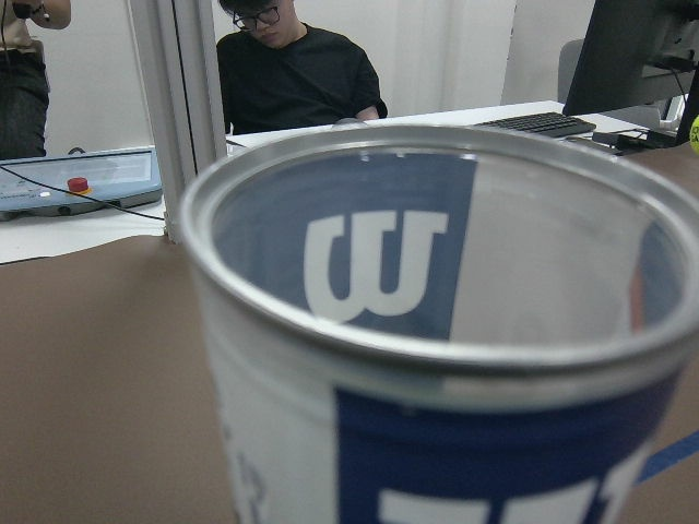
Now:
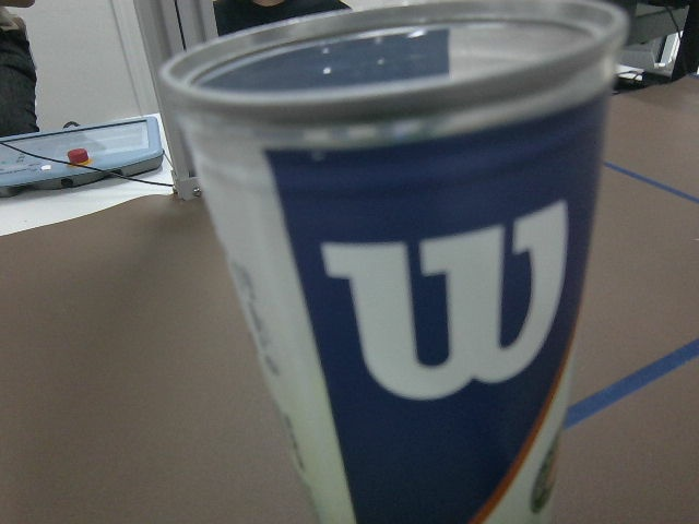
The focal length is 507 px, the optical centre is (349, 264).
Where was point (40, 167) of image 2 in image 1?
[39, 193]
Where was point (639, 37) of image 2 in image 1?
[646, 99]
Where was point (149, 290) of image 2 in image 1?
[127, 340]
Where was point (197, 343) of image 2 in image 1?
[169, 403]
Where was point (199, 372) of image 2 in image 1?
[168, 438]
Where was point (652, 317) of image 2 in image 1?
hidden
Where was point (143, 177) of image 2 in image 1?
[140, 210]
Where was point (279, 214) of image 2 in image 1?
moved
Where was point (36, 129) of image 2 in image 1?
[43, 152]
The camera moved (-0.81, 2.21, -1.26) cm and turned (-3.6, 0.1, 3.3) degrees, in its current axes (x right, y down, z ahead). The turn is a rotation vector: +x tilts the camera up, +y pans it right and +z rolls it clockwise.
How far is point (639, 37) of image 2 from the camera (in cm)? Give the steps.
Same point in image 1: (646, 99)
Lens distortion: small
With the camera's turn undone = (646, 99) rotated by (3.6, -0.1, -3.3) degrees = (641, 46)
Shift in y = 46 − 37 = 9 px, too small to triangulate
Estimated depth ≈ 94.8 cm
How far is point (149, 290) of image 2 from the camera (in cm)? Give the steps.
Same point in image 1: (127, 340)
Lens distortion: small
With the camera's turn undone = (127, 340) rotated by (3.6, -0.1, -3.3) degrees = (132, 320)
Shift in y = 320 − 290 = 30 px
Pixels from centre = 320 − 264 = 56 px
Depth = (focal length × move down − pixels from centre × move ahead) / shift = (507 × 2.21 − 56 × (-1.26)) / 30 = (1120.47 − (-70.56)) / 30 = 1191.03 / 30 = 39.7 cm
